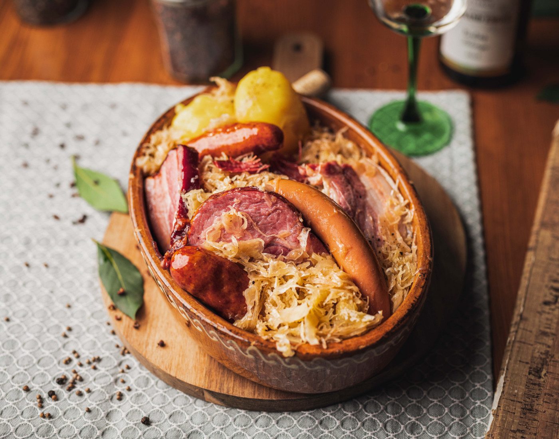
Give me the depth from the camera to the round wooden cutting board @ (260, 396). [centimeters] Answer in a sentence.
The round wooden cutting board @ (260, 396) has a depth from the camera of 58.2 centimeters.
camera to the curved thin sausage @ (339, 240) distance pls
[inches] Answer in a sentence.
The z-distance from the camera to the curved thin sausage @ (339, 240) is 21.7 inches.
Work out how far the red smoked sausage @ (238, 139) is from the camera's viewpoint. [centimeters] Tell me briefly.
The red smoked sausage @ (238, 139) sits 61.5 centimeters from the camera.
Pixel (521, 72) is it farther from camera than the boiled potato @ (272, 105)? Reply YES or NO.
YES
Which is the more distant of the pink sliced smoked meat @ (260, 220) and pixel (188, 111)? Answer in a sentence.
Looking at the pink sliced smoked meat @ (260, 220) and pixel (188, 111), the one further back is pixel (188, 111).
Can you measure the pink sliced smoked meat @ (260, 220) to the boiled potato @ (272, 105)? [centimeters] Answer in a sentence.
The real-world distance between the pink sliced smoked meat @ (260, 220) and the boiled potato @ (272, 105) is approximately 11.8 centimeters.
